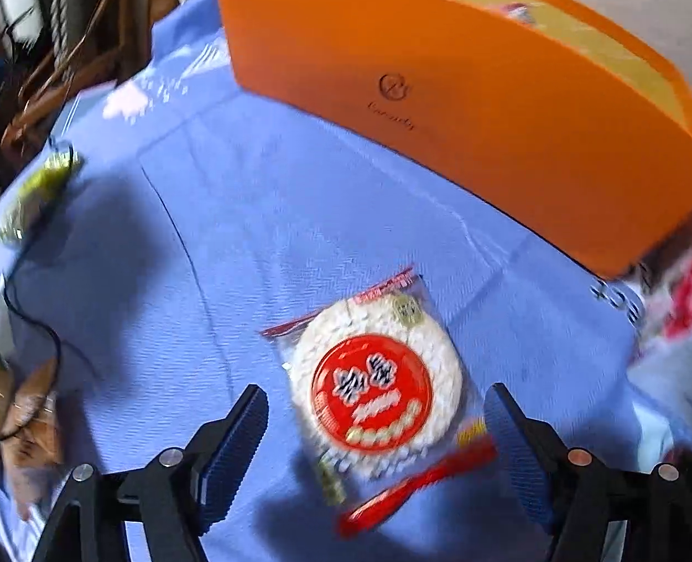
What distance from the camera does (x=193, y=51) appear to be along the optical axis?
12.58 inches

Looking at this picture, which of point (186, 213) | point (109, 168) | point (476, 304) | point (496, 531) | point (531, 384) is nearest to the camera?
point (496, 531)

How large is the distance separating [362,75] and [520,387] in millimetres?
201

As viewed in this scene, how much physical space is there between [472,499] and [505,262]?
5.22 inches

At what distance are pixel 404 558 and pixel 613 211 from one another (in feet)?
0.679

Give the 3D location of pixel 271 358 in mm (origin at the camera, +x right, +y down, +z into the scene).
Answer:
(-37, 38, 163)

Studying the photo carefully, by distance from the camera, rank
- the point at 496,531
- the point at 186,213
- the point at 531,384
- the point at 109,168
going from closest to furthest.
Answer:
the point at 496,531 → the point at 531,384 → the point at 186,213 → the point at 109,168

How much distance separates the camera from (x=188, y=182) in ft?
0.707

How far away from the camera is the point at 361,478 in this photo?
133 millimetres

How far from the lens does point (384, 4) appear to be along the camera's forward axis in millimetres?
132

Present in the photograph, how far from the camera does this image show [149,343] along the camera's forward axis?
16.6 cm

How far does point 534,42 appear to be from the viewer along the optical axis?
0.105 m

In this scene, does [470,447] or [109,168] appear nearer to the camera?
[470,447]

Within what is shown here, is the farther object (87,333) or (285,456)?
(87,333)

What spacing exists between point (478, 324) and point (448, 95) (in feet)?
0.412

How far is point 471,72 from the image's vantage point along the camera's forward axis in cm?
13.9

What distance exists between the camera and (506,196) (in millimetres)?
189

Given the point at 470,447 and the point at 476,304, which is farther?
the point at 476,304

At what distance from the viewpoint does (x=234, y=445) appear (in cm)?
8.5

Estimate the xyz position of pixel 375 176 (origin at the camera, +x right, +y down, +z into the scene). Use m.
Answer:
(0.018, -0.068, 0.214)

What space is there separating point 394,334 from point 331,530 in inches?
3.82

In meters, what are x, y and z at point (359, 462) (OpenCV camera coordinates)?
(0.005, 0.076, 0.129)

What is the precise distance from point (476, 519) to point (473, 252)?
0.146m
